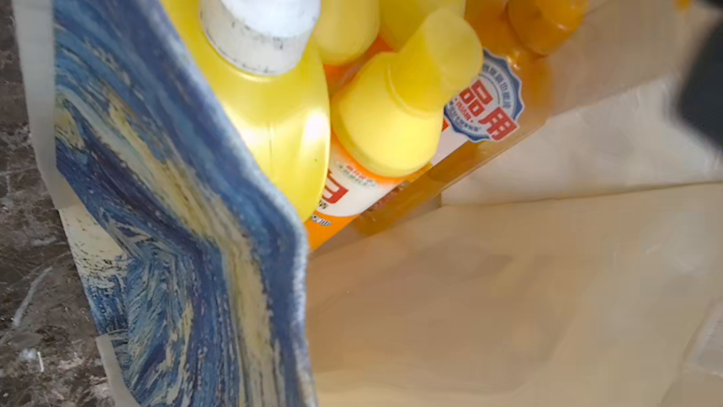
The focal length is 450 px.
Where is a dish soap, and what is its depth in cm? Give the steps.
Position in the image: (385, 111)
Endpoints: (342, 88), (421, 167)
Apparent span = √((421 - 342)² + (167 - 88)²) = 112 px
Real span ≈ 4.7 cm
Depth = focal length × real span / apparent span = 450 × 4.7 / 112 = 18.9 cm
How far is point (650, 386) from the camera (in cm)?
21.3
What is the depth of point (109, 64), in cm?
10.0
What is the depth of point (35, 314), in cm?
29.7
